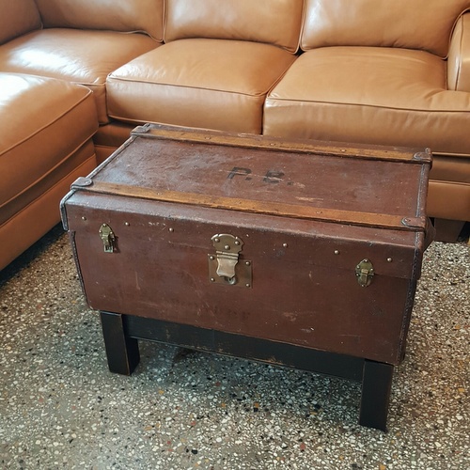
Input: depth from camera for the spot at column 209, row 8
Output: about 2.84 meters
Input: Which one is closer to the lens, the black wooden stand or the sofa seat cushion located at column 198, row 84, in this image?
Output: the black wooden stand
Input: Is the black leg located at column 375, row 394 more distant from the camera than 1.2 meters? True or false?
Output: true
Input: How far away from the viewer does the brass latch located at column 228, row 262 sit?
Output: about 1.79 meters
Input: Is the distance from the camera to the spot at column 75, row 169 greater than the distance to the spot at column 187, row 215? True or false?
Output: true
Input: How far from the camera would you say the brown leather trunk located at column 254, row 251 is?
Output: about 1.77 meters
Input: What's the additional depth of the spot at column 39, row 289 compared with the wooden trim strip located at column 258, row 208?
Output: about 0.54 meters
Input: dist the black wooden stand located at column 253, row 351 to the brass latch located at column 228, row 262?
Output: about 0.24 meters
